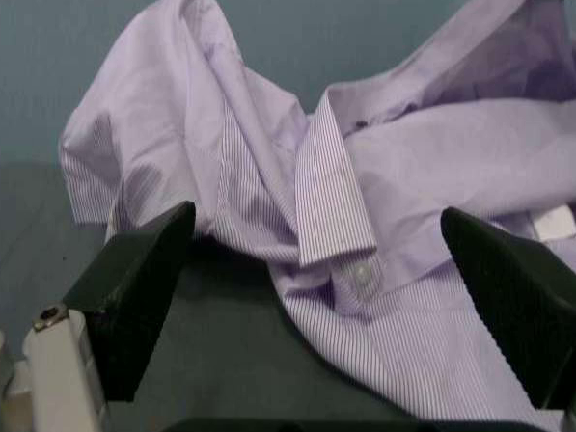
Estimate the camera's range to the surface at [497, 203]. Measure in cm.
23.6 centimetres

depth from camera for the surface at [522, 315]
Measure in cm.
8.4 centimetres

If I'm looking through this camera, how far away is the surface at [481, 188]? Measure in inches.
9.5 inches

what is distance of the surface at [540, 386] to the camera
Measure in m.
0.079 metres

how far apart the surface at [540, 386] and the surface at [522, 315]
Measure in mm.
13 millimetres

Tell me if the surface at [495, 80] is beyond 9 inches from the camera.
yes

